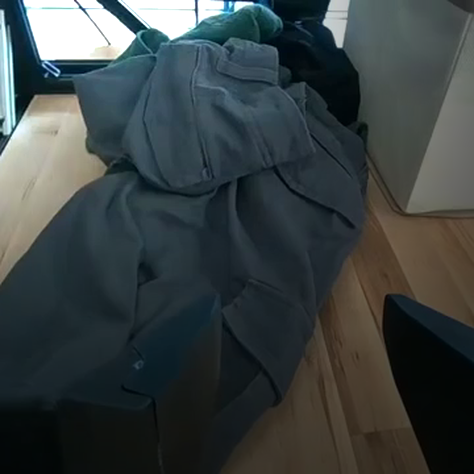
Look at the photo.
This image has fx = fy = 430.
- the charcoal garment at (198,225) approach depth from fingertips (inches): 10
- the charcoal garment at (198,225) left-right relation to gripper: left
